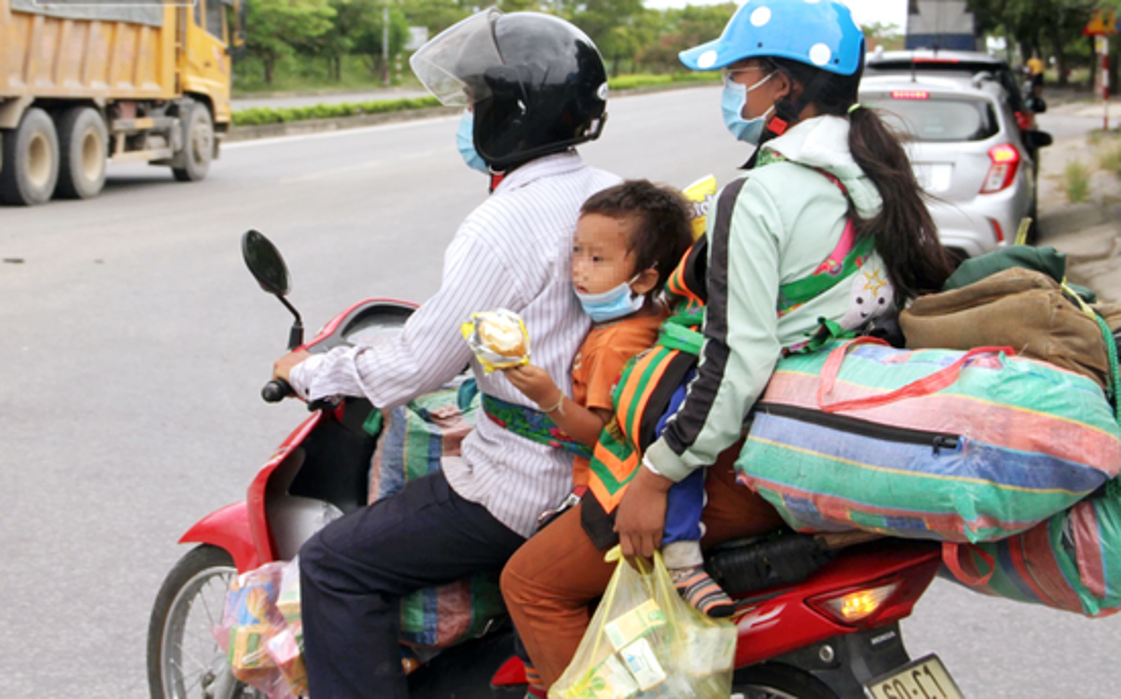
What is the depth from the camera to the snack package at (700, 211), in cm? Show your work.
Edges: (691, 183), (704, 233)
Physical span across the view ≈ 11.3 cm
Span in pixels = √((704 − 691)² + (233 − 183)²) = 52 px
Focal length ≈ 1180 px
Depth = focal length × physical span ÷ span in pixels = 1180 × 11.3 ÷ 52 = 256.4 cm
